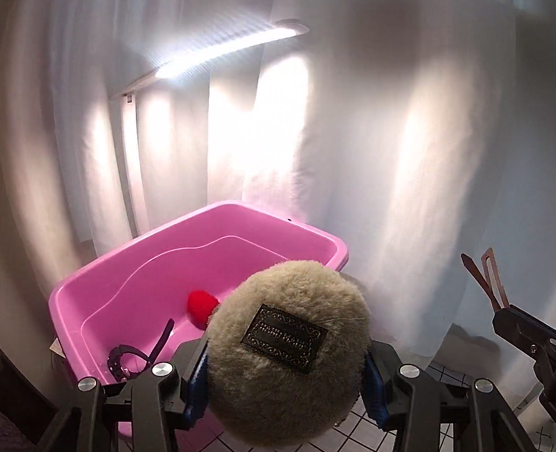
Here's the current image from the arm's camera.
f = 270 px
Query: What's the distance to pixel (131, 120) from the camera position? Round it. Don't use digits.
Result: forty-one centimetres
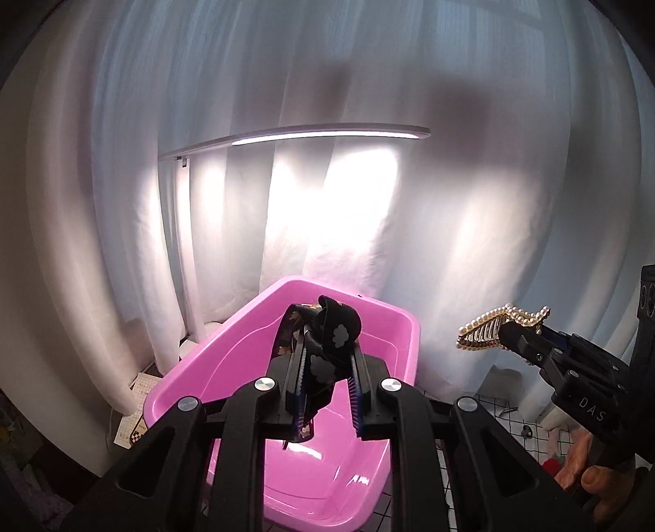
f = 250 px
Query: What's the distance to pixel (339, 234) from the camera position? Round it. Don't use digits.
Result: thirty-nine centimetres
